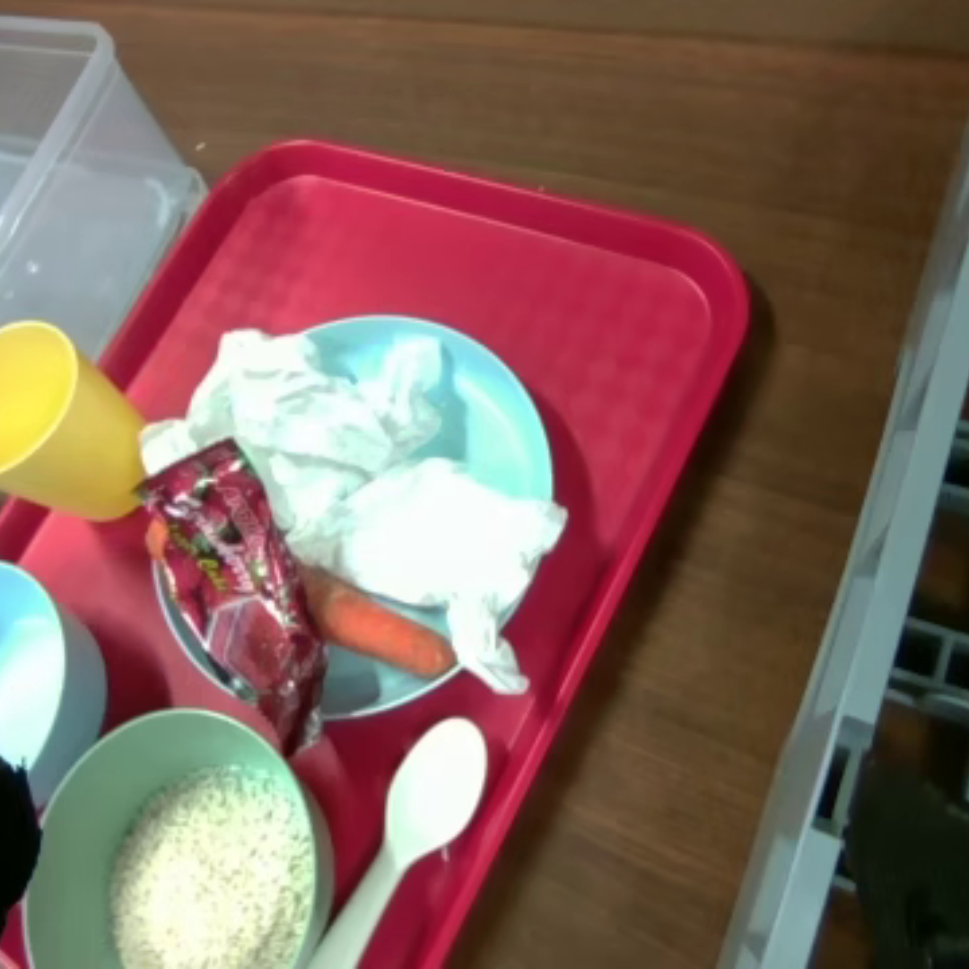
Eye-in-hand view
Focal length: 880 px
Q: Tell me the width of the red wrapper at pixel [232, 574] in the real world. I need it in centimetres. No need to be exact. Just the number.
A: 5
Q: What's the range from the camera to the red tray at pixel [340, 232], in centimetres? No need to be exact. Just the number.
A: 46
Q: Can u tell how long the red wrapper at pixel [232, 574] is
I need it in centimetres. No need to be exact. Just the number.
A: 12
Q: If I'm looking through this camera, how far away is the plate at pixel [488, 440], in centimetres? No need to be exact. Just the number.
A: 38
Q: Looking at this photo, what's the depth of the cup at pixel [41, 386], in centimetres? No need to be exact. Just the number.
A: 41
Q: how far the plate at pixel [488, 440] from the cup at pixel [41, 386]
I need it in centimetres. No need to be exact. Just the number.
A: 21
